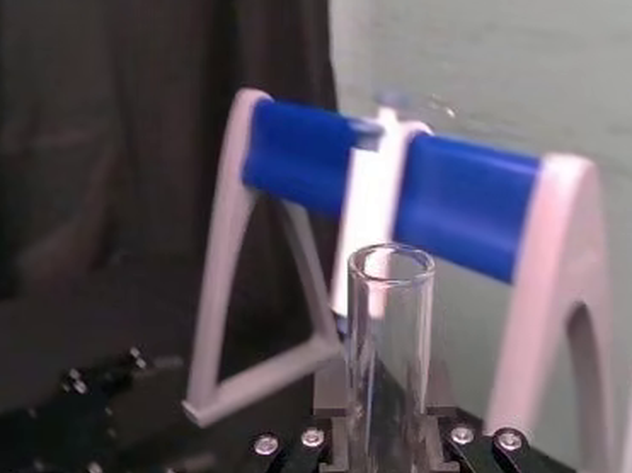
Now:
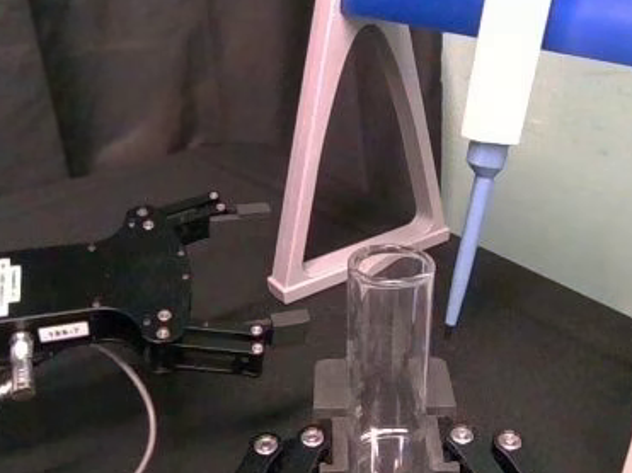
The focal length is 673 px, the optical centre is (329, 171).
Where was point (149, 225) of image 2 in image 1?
[81, 387]
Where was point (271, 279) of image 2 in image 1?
[187, 405]
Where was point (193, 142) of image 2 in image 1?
[114, 258]
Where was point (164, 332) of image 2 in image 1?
out of view
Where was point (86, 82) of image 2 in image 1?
[12, 212]
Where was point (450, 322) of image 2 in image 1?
hidden
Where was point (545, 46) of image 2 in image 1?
[393, 239]
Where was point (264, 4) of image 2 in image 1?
[179, 132]
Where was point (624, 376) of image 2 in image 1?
out of view
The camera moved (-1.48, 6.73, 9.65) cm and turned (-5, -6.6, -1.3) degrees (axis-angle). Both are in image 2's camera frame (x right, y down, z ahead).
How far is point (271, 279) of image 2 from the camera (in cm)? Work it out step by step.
Same point in image 1: (187, 405)
Lens distortion: small
Without the rotation = (187, 405) rotated by (5, 6.6, 1.3) degrees = (265, 335)
Shift in y = 335 - 279 = 56 px
Pixels from centre = 335 - 171 = 164 px
Depth = (focal length × move down - pixels from centre × move ahead) / shift = (673 × 6.73 - 164 × 9.65) / 56 = (4529.29 - 1582.6) / 56 = 2946.69 / 56 = 52.6 cm
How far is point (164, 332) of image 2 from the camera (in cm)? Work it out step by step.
Same point in image 1: out of view, so can't triangulate
Estimated depth ≈ 30.0 cm
